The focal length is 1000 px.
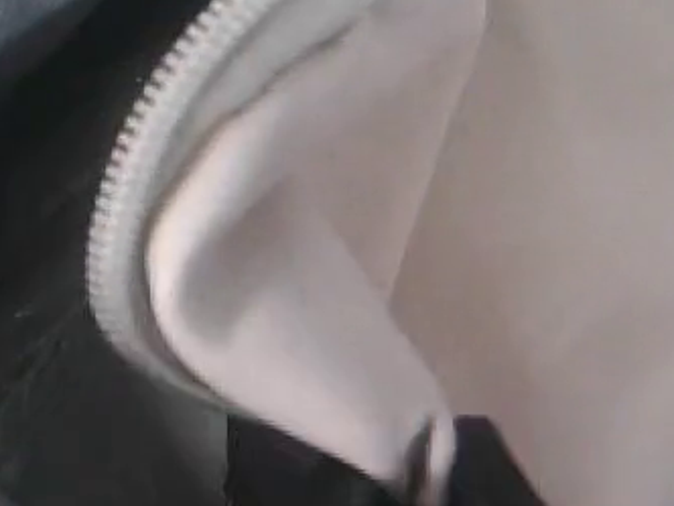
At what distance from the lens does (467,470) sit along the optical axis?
100 millimetres

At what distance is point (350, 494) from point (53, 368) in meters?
0.14

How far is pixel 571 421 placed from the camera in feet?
0.75

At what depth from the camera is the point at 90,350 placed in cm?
22.0

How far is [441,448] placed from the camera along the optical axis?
0.10 meters

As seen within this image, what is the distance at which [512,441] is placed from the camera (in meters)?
0.23

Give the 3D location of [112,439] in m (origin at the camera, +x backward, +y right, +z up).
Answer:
(-0.214, -0.047, -0.039)

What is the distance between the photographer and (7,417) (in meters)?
0.21

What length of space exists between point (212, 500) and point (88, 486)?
0.083ft

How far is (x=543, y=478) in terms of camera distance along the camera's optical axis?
223 millimetres

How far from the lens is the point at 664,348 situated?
0.24m

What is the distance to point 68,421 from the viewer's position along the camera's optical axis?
21.4 cm

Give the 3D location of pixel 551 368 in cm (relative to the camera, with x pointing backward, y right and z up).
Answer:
(-23.1, 5.0, -2.7)

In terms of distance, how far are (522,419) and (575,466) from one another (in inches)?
0.62

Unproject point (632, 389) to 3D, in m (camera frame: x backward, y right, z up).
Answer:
(-0.233, 0.070, -0.032)
